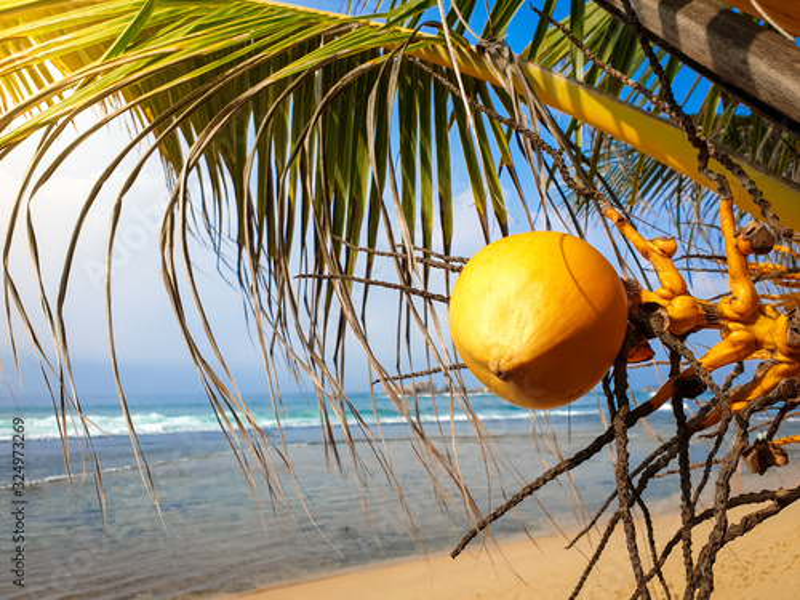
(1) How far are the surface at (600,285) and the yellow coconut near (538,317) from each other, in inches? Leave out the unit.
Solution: 3
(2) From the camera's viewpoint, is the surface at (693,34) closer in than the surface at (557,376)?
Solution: No
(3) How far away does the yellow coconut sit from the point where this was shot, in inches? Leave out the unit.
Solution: 38
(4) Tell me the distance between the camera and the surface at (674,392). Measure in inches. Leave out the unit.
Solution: 42
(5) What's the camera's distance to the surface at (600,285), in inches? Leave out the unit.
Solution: 39
